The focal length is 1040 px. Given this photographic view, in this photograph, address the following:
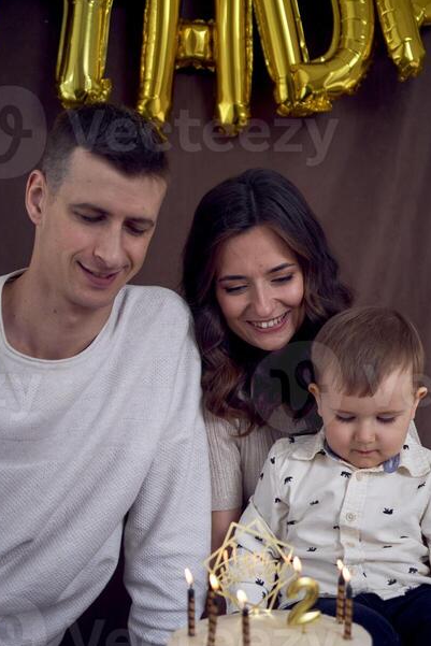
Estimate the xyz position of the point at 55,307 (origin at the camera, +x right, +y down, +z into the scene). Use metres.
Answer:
(-0.28, -0.03, 1.79)

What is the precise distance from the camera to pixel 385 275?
8.52 ft

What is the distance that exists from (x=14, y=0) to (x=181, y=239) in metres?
0.66

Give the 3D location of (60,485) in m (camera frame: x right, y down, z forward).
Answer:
(-0.26, 0.28, 1.75)

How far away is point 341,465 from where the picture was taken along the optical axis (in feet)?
6.00

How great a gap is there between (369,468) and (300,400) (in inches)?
9.7

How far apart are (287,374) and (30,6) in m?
1.09

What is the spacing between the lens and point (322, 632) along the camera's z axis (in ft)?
4.36

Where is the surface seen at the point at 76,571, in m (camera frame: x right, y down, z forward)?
(-0.24, 0.43, 1.79)

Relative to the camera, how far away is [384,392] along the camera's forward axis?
1.73 m

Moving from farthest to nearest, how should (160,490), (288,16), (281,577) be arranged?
(288,16) → (160,490) → (281,577)

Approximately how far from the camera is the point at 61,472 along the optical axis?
1757mm

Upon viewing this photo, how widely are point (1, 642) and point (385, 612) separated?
66 cm

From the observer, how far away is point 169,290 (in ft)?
6.60

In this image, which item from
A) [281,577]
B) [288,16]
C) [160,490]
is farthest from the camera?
[288,16]

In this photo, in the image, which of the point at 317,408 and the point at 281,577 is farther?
the point at 317,408

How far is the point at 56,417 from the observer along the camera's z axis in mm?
1774

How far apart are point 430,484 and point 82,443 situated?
0.61 meters

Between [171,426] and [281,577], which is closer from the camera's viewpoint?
[281,577]

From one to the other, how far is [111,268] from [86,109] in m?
0.30

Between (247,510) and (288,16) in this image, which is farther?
(288,16)

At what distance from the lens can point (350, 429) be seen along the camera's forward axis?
176 centimetres

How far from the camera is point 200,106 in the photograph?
8.32ft
